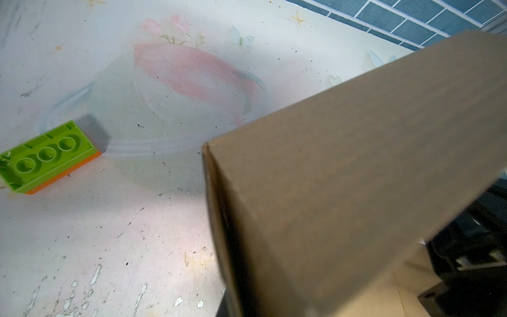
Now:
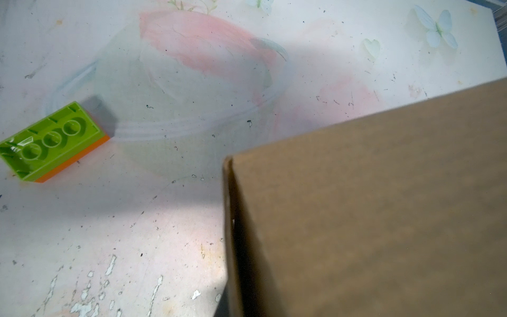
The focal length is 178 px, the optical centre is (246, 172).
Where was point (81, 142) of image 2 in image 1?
[75, 157]
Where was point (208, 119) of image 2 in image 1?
[194, 138]
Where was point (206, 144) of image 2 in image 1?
[191, 161]
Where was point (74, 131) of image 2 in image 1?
[68, 147]
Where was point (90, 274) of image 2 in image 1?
[74, 284]
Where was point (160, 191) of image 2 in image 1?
[147, 203]
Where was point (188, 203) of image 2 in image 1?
[174, 214]
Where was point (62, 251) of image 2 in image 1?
[47, 261]
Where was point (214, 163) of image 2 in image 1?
[198, 177]
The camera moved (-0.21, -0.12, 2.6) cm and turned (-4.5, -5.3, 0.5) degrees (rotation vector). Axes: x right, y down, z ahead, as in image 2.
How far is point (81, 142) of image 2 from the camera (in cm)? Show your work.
Match in image 1: (75, 157)
Lens distortion: small
With the camera's turn undone = (75, 157) rotated by (4.5, 5.3, -0.5) degrees = (103, 146)
Shift in x = 103 - 81 = 22 px
Pixels from centre = 103 - 246 = -143 px
Depth = (focal length × move right - pixels from centre × move ahead) / shift = (178 × (-0.21) - (-143) × 2.6) / 22 = (-37.38 - (-371.8)) / 22 = 334.42 / 22 = 15.2 cm
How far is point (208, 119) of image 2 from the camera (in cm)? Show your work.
Match in image 1: (194, 138)
Lens distortion: small
With the camera's turn undone = (194, 138) rotated by (4.5, 5.3, -0.5) degrees = (210, 125)
Shift in y = 125 - 119 = 6 px, too small to triangulate
Depth by eye ≈ 20.8 cm
